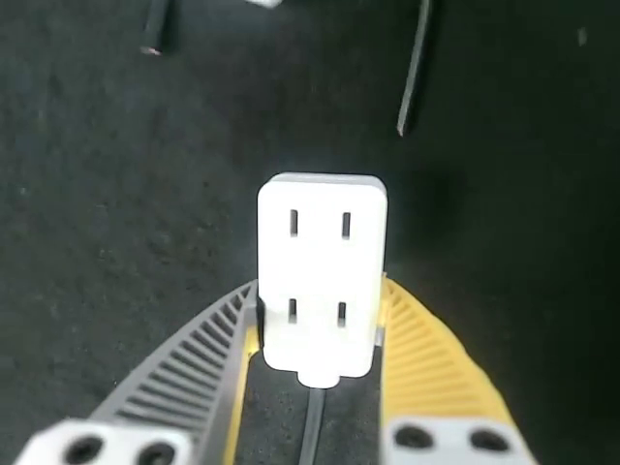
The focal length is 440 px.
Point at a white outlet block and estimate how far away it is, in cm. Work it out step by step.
Pixel: (322, 222)
Edge pixels: (317, 386), (323, 174)
Span in pixels = √((323 − 317)² + (386 − 174)²) = 212 px
True span ≈ 5.5 cm
Distance = focal length × true span / span in pixels = 440 × 5.5 / 212 = 11.4 cm
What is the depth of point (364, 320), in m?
0.109
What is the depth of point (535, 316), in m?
0.137
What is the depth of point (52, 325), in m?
0.157
